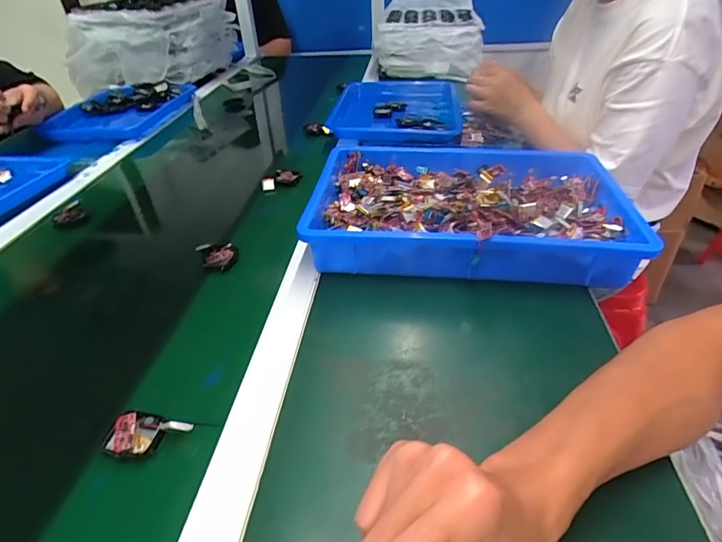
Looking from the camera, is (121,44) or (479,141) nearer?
(479,141)

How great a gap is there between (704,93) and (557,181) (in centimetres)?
30.2

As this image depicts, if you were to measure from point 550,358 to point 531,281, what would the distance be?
0.101 metres

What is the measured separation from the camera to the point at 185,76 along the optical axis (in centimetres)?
116.8

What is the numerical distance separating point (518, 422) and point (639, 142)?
1.698 feet

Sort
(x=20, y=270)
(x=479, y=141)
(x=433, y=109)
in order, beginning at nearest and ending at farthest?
(x=479, y=141) → (x=433, y=109) → (x=20, y=270)

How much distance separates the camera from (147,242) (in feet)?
6.986

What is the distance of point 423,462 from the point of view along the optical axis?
22.3 centimetres

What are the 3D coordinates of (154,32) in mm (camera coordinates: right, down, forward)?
(-508, -586, 1079)

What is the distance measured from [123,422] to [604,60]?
809 mm

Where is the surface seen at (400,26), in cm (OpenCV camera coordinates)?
(10.2, -62.6, 112.4)

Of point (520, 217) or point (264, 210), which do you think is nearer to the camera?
point (520, 217)

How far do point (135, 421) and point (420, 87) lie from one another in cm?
92.2

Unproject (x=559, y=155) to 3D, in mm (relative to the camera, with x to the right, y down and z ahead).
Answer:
(271, -158, 600)

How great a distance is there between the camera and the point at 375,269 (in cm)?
49.6

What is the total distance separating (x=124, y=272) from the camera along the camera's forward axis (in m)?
2.170

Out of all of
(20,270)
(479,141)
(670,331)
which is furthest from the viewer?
(20,270)

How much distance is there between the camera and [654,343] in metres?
0.338

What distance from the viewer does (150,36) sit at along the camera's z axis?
3.586 feet

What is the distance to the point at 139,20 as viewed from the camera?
1.074 meters

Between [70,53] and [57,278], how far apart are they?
62.3 cm

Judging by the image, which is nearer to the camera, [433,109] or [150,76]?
[433,109]

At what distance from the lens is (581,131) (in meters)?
0.758
